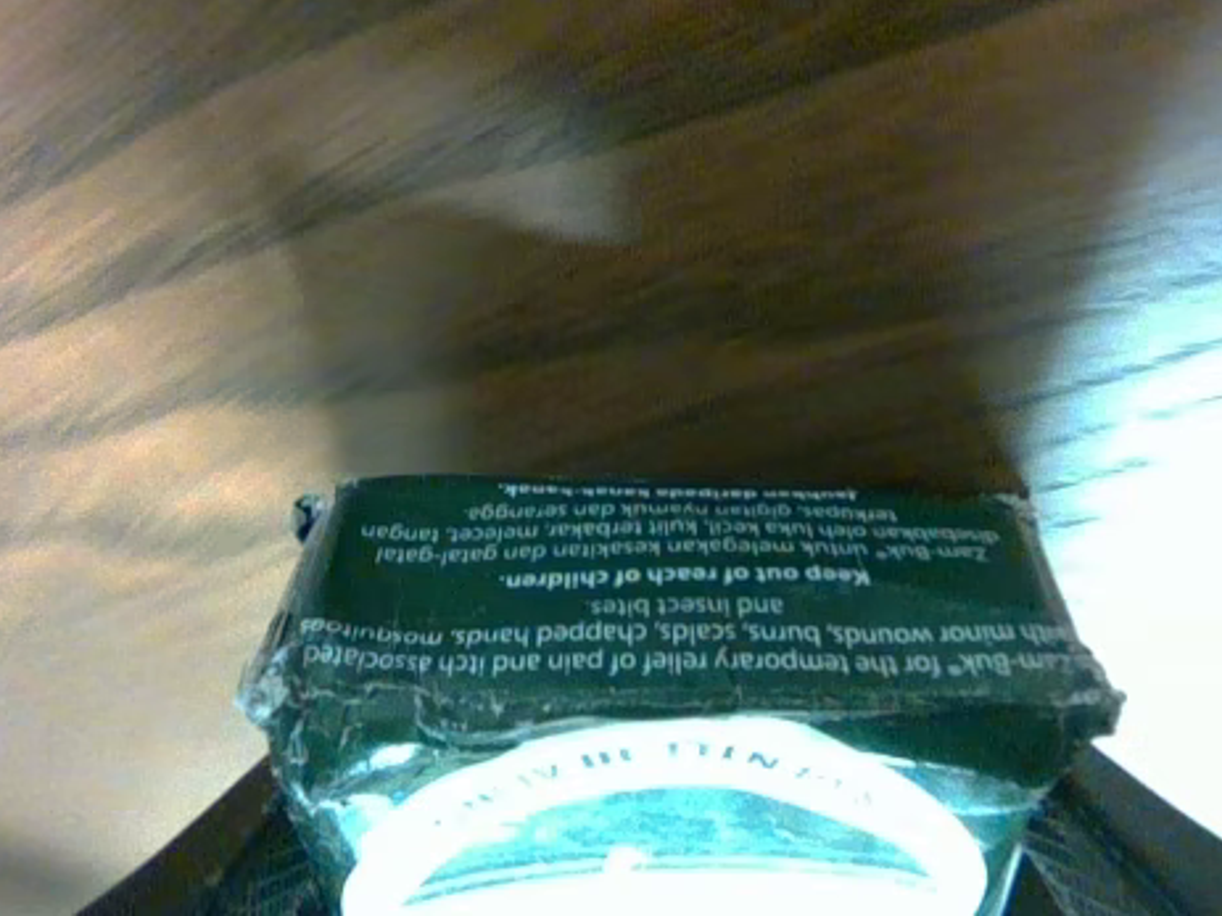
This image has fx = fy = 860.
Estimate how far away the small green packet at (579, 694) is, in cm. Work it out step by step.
Actual size ≈ 6.4 cm
Edges: (241, 693), (1120, 697)
Size in the image = sqrt((1120 - 241)^2 + (697 - 693)^2) = 879 px
Depth = focal length * actual size / size in the image = 860 * 6.4 / 879 = 6.3 cm
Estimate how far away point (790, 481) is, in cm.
8.2
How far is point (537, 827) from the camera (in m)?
0.064
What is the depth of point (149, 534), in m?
0.110
